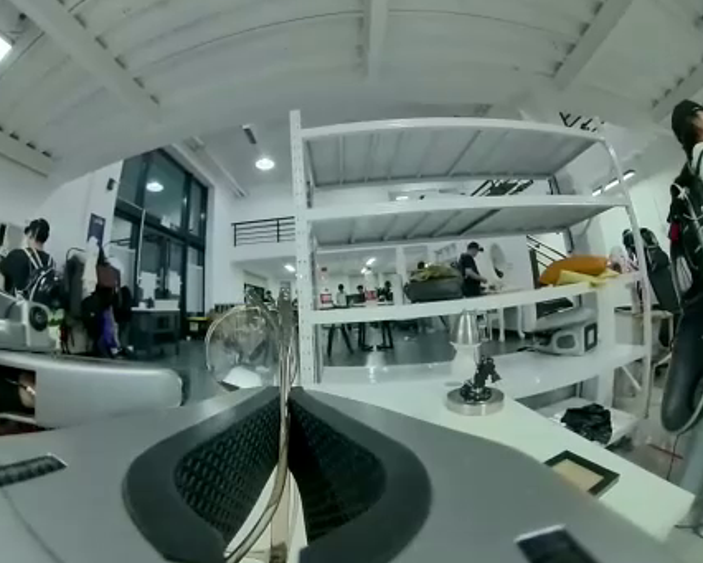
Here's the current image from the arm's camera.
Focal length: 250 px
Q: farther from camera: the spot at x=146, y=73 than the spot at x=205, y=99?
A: Nope.
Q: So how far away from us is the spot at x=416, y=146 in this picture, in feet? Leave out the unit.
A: 4.1
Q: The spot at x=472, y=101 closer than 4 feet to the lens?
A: Nope.
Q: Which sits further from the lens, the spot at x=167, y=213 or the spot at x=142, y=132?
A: spot at x=167, y=213
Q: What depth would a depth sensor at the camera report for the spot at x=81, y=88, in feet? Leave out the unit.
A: 2.9
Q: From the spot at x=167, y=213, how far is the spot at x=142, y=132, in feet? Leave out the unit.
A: 11.1
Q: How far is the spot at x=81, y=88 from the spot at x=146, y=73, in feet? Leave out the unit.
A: 2.1
